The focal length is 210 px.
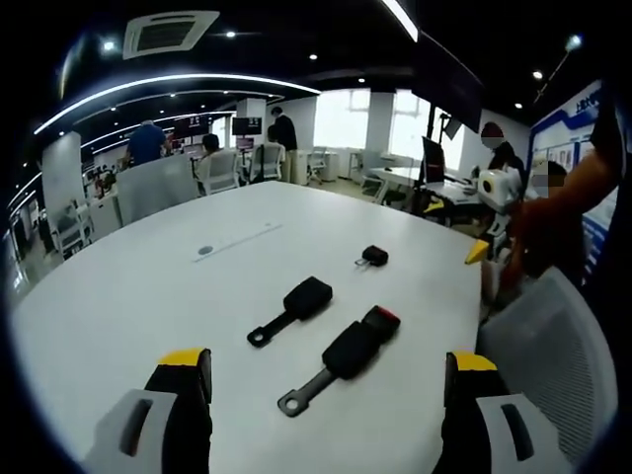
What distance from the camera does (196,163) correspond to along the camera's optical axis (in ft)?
7.182

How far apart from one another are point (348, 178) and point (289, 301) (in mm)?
4733

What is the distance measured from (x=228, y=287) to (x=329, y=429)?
0.971ft

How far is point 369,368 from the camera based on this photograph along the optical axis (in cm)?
24.1

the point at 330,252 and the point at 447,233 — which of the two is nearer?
the point at 330,252

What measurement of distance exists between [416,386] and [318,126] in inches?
221.48

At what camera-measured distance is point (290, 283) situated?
38.5 cm

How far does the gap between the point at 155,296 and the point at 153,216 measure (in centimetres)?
59.9

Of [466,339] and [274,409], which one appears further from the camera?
[466,339]

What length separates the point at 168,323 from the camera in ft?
0.861

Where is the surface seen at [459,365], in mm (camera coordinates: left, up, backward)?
(-63, -54, -74)

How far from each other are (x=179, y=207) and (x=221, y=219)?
34.4 cm

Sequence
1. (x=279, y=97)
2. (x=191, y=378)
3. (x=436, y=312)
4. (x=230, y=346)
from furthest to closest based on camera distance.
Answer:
1. (x=279, y=97)
2. (x=436, y=312)
3. (x=230, y=346)
4. (x=191, y=378)

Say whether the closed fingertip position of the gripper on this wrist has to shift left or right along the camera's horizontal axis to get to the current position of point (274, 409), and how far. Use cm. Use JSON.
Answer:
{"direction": "left", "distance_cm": 6.3}

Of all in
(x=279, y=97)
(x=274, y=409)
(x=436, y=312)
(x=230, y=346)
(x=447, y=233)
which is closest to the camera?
(x=274, y=409)

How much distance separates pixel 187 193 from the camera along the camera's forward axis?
87.7 cm

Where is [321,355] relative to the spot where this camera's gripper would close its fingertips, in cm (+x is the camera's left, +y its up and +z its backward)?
(1.0, -7.1, -12.5)

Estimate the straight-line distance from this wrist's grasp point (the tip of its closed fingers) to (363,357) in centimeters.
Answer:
14.5

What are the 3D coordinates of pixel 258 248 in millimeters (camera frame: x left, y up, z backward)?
(165, 11, -489)

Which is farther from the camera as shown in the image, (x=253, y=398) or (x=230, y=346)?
(x=230, y=346)

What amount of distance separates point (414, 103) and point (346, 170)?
225.8cm

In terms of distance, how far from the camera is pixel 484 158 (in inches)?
109.27

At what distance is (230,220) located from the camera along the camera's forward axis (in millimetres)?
630

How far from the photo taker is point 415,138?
3.502m

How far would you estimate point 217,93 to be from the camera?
3.791m

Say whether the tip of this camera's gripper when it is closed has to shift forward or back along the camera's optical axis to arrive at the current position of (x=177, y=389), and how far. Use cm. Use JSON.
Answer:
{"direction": "back", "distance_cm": 6.1}

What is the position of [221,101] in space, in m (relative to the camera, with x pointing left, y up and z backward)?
(3.079, 4.469, -4.365)
